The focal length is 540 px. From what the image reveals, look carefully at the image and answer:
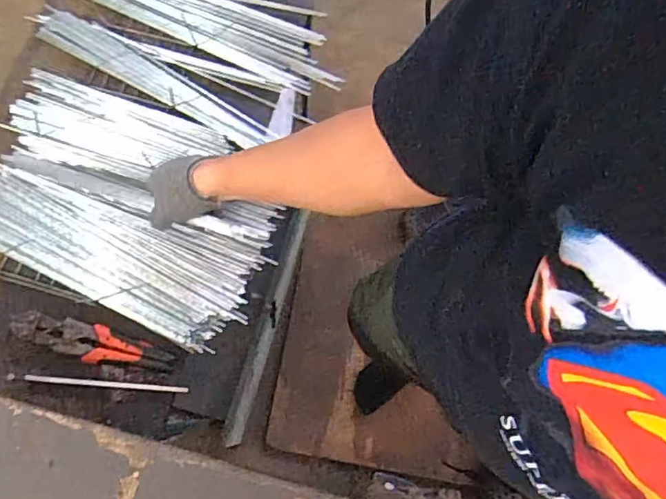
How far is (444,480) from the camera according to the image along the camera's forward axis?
4.318 feet

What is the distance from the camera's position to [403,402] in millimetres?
1395

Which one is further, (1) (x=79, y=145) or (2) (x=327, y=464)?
(2) (x=327, y=464)

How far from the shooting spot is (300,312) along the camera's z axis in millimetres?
1389

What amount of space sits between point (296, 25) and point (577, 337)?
2.270 ft

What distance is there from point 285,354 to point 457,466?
0.501 m

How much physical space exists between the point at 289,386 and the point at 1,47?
132.6 cm

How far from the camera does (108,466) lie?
51.4 centimetres

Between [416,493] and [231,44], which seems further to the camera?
[416,493]

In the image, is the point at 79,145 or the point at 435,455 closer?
the point at 79,145

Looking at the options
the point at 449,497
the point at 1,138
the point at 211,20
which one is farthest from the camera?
the point at 449,497

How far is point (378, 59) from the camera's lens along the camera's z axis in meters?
1.625

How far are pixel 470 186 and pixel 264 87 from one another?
0.509m

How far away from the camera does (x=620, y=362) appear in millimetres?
256

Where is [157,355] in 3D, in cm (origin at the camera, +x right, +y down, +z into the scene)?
(-22.0, 13.2, 67.6)

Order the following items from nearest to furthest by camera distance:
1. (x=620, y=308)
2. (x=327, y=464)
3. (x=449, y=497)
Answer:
(x=620, y=308), (x=449, y=497), (x=327, y=464)

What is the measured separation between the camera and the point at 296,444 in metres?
1.330

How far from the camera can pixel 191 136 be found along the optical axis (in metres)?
0.765

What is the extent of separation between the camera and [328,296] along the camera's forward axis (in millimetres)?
1405

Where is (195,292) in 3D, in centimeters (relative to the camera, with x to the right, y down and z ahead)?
(-17.9, 5.5, 69.9)

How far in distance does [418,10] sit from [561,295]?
5.343 feet

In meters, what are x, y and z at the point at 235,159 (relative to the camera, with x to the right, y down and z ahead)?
(-0.099, -0.091, 0.550)

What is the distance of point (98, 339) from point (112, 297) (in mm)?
54
